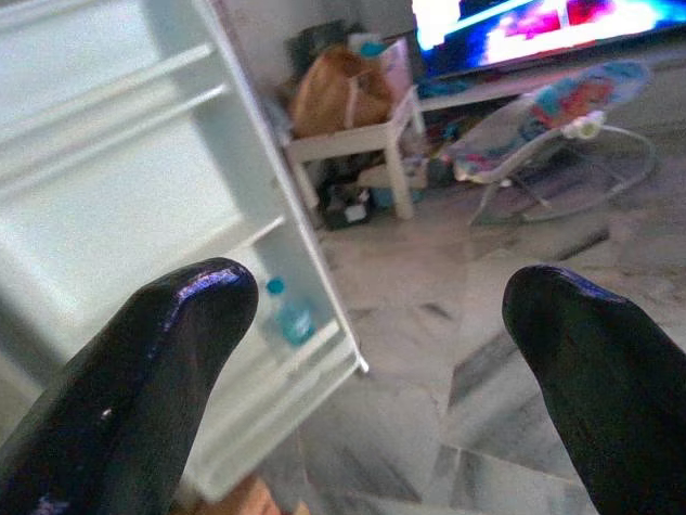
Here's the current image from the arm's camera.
Q1. I want to know how far point column 403, row 471 is from the camera. Answer in mm.
A1. 928 millimetres

Q2. I want to know how far point column 283, row 169 is from the camera. Answer in mm.
A2. 643 millimetres

Q3. I want to know how far point column 248, row 452 is from the camera. Answer in mm.
A3. 733 millimetres

Q4. I want to know how far the white fridge-door shelf near column 306, row 372 is from the camera. Answer in mm.
A4. 771 millimetres

Q5. I want to know how far point column 68, row 76 is from the camera. Answer in mm.
A5. 499 millimetres

Q6. I want to know how far point column 268, row 275 is from the camera. Answer in mm.
A6. 740 millimetres

Q7. camera to point column 312, row 298 distance pls
Answer in mm.
A7. 763 millimetres

